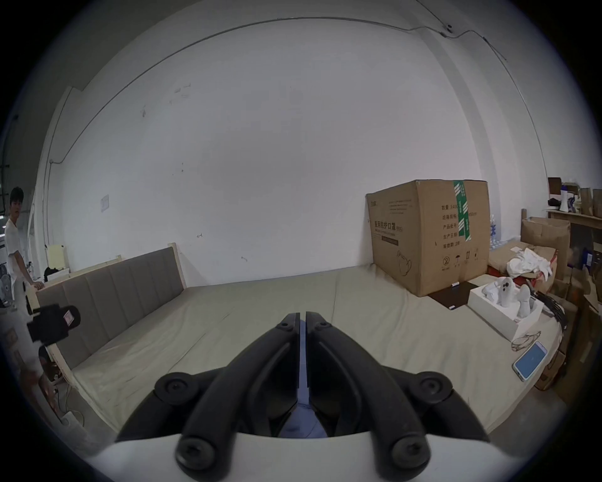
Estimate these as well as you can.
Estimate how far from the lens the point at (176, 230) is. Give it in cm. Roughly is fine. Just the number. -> 122
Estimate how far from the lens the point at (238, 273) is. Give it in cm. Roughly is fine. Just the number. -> 127
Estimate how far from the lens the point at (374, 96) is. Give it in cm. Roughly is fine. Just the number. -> 104
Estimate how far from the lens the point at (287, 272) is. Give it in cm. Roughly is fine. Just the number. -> 126
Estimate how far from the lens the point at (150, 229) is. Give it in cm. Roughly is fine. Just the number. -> 122
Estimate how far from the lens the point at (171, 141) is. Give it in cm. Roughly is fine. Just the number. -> 111
